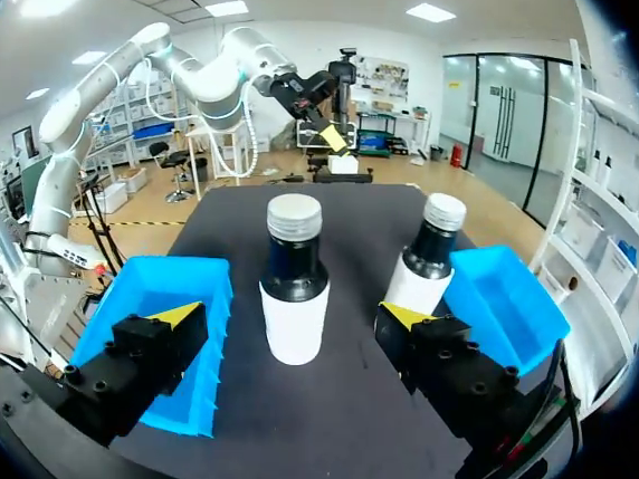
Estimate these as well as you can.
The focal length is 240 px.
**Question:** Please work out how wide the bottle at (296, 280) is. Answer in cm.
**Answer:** Somewhere near 5.6cm.

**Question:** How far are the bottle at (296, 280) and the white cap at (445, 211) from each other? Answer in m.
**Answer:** It comes to 0.140m.

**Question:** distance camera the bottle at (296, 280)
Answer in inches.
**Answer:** It's roughly 7.1in from the lens.

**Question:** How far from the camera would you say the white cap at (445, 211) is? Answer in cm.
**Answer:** The depth is 17.9cm.

